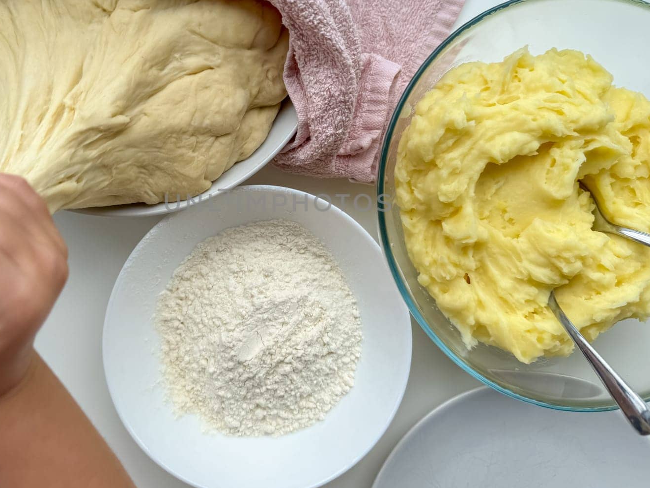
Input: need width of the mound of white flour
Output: The mound of white flour: about 14.5 centimetres.
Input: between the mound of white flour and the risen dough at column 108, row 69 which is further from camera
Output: It would be the mound of white flour.
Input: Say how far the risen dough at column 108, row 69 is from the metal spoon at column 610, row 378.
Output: Around 33.9 centimetres, point to point.
